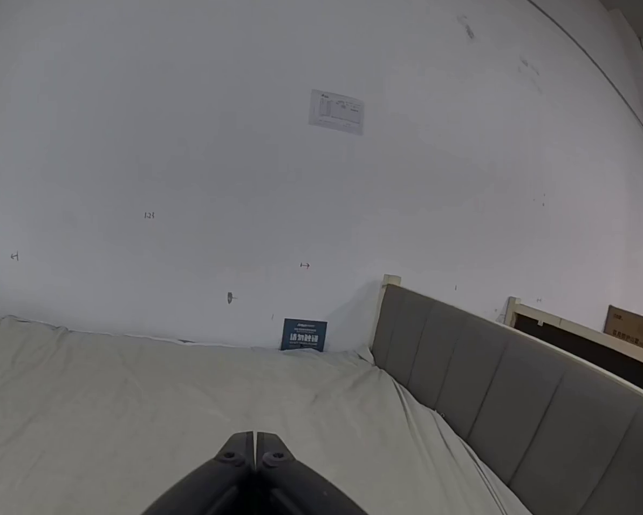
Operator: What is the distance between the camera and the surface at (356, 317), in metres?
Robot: From the viewpoint of this photo, the surface at (356, 317) is 1.255 m away.
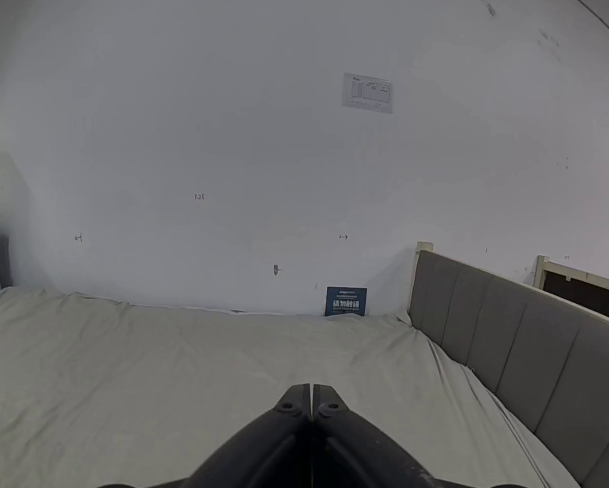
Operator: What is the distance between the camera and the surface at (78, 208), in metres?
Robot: From the viewpoint of this photo, the surface at (78, 208) is 1.108 m away.
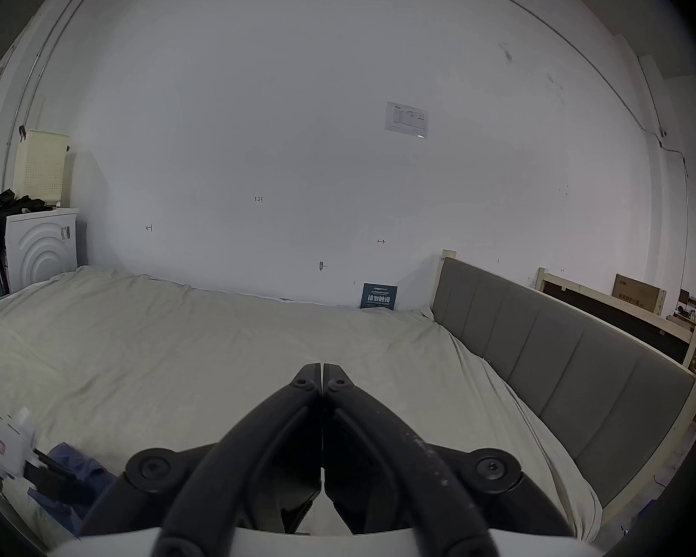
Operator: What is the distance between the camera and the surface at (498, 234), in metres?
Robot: From the viewpoint of this photo, the surface at (498, 234) is 1.226 m away.
